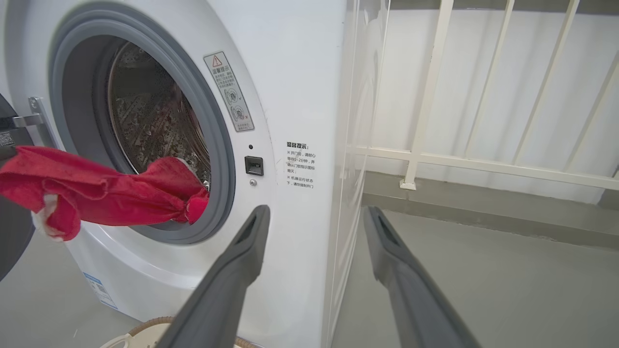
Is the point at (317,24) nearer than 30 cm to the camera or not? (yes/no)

yes

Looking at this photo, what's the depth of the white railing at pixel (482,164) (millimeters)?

It's about 930 mm away.

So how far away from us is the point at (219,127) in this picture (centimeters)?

That's 26.6 cm.

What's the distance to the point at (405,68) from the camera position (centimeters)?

Roughly 94.5 cm from the viewpoint.

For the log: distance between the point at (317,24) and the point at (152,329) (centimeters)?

I'd say 54.3 cm.

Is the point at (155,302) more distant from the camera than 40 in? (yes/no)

no

